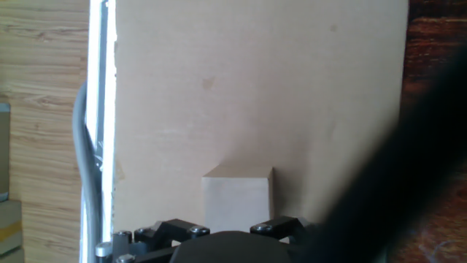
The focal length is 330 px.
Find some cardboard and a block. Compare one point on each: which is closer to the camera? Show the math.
Cardboard: pixel (258, 79), depth ≈ 33.3 cm
Block: pixel (237, 186), depth ≈ 27.8 cm
Compare the depths: 27.8 < 33.3
Closer: block
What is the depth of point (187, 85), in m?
0.346
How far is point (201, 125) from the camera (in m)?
0.346
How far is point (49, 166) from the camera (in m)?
1.420
